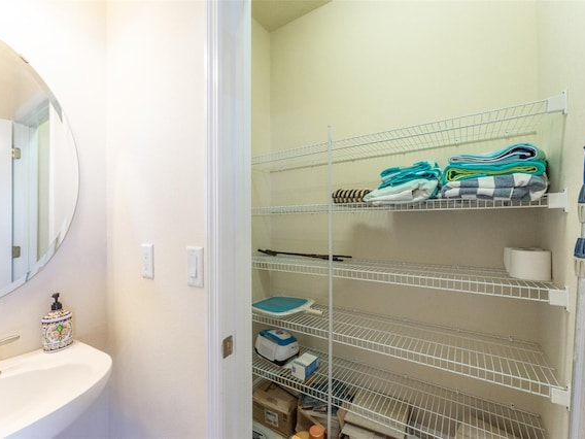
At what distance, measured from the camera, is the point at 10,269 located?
2.90ft

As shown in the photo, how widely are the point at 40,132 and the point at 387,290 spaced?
1.65 m

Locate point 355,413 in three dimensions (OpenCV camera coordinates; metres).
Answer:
(0.29, 0.88, 1.12)

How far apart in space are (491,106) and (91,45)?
173 cm

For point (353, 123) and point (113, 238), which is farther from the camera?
point (353, 123)

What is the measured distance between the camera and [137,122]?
3.18 ft

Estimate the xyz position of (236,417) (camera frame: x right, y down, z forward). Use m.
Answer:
(-0.17, 0.61, 0.77)

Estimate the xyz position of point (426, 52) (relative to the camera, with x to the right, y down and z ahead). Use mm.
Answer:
(685, -847, 1232)

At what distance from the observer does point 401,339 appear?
1.17m

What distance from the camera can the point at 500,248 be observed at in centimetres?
108

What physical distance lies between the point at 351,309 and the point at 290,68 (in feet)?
5.28

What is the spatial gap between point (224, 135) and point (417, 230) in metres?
1.05

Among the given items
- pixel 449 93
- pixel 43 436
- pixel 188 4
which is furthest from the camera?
pixel 449 93

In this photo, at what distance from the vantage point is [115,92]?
1053mm

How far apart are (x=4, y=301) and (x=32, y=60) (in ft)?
2.74

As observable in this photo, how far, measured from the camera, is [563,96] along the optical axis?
70cm

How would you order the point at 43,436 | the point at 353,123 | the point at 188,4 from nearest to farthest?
the point at 43,436, the point at 188,4, the point at 353,123

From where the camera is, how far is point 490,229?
1094mm

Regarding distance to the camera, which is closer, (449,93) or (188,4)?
(188,4)

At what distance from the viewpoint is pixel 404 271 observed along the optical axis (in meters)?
1.20

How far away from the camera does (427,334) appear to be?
1.20 metres

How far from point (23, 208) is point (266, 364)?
1284 millimetres

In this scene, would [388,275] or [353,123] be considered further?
[353,123]
